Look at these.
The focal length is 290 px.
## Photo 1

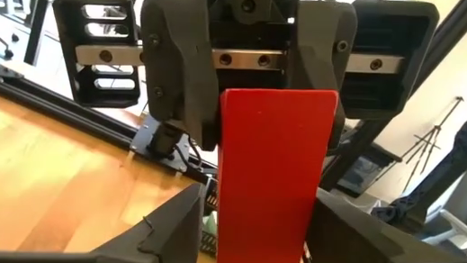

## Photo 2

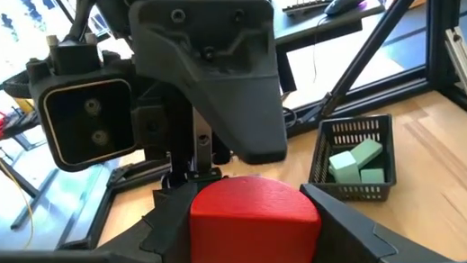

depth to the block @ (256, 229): 8.3 cm
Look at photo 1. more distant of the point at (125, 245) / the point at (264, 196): the point at (264, 196)
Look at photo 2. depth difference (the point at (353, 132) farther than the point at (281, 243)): 42.7 cm
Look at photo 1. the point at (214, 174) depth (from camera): 65.2 cm
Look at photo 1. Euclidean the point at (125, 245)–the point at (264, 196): 6.0 cm
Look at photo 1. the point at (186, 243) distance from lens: 7.5 cm
